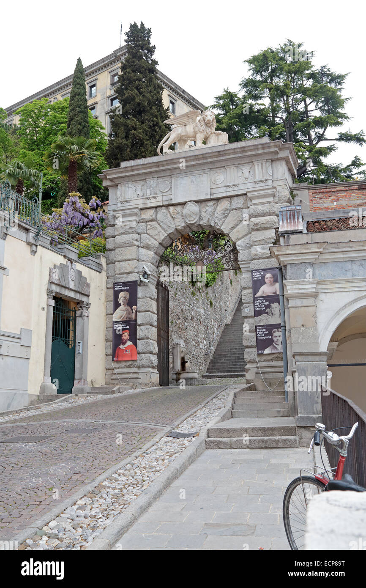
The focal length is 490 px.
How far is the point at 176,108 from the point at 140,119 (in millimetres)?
20429

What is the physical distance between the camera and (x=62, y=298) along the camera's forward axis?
16.0 metres

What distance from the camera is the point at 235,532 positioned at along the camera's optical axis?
406 centimetres

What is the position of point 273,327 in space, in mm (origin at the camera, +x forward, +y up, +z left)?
(14938, -1017, -2732)

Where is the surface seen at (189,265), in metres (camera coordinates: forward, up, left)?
(20.39, 1.20, -0.25)

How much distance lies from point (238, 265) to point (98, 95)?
34879 millimetres

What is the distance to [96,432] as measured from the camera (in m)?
8.36

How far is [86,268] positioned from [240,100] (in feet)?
48.3

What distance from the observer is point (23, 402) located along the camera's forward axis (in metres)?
13.1

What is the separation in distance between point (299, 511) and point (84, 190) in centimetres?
2560

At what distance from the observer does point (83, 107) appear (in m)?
30.3

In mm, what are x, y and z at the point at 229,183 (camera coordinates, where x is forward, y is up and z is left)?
(16719, 3731, -1582)

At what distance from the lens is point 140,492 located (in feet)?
17.4

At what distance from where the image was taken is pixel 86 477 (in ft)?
18.5

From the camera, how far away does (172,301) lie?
2198 centimetres

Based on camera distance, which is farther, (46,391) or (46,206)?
(46,206)

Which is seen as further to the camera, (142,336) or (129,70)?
(129,70)

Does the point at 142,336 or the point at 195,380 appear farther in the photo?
the point at 195,380

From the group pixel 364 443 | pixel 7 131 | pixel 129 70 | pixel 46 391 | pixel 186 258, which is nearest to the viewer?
pixel 364 443

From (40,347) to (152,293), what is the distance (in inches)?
188

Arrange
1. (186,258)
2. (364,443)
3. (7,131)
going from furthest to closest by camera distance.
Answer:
(7,131) → (186,258) → (364,443)

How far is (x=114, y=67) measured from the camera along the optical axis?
45219 millimetres

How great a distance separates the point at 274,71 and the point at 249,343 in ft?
58.8
